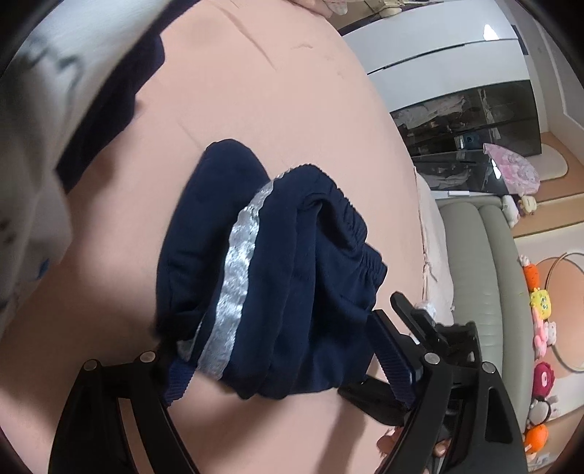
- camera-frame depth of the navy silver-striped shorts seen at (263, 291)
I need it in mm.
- Roughly 101 mm
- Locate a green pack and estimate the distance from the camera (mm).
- Not in the image
